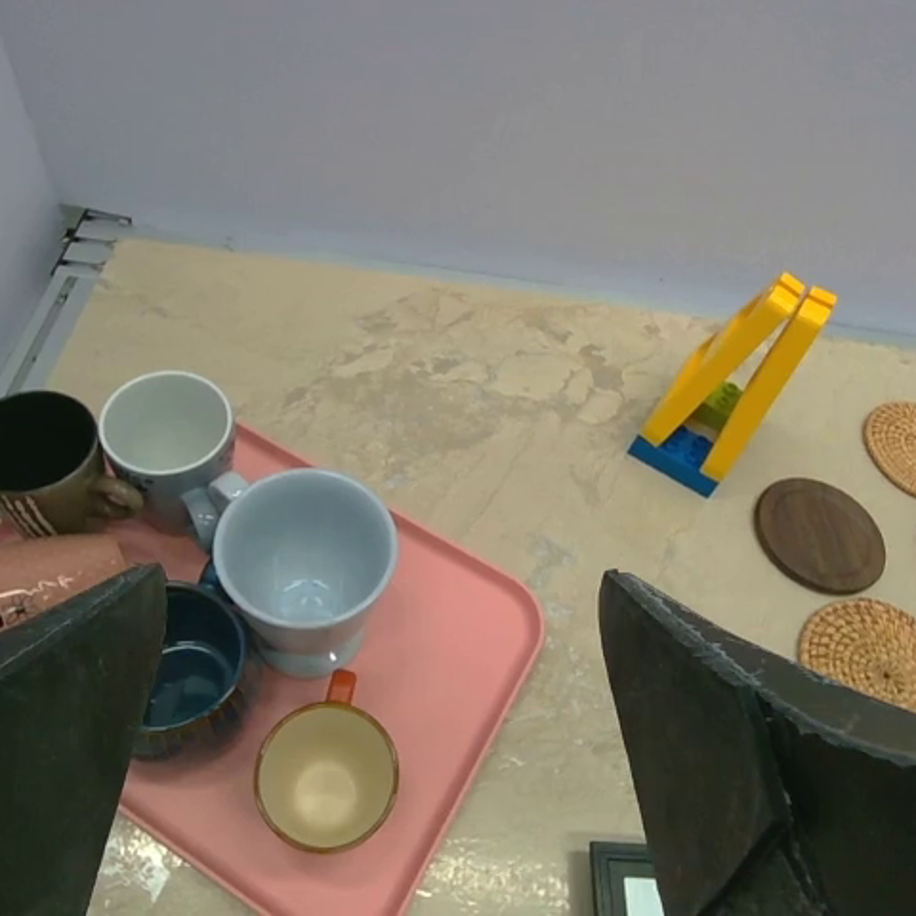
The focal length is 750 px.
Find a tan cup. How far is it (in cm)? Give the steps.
Pixel: (327, 762)
Endpoints: (270, 828), (382, 727)
Span in the image = √((382 - 270)² + (828 - 727)²) = 151 px
Actual span ≈ 6.4 cm
Depth = focal length × actual span / span in the image = 750 × 6.4 / 151 = 31.8 cm
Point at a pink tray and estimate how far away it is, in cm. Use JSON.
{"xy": [441, 666], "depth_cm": 42.4}
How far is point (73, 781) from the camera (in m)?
0.108
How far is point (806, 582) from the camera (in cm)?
48.6
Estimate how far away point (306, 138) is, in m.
0.569
